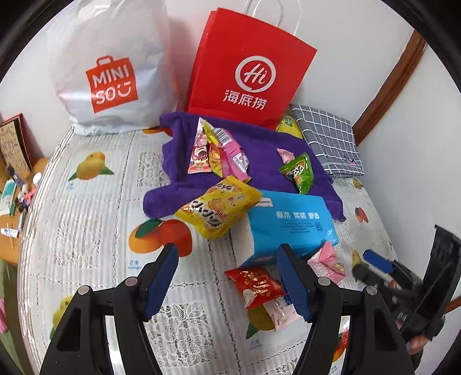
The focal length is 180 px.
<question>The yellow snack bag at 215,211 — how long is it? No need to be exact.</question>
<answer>0.08 meters.</answer>
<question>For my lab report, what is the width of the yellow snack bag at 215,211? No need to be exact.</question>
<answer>0.05 meters.</answer>
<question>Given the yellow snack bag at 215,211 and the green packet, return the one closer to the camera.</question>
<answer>The yellow snack bag.</answer>
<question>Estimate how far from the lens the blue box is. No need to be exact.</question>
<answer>0.22 meters.</answer>
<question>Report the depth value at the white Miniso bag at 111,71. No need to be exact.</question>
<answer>0.18 meters.</answer>
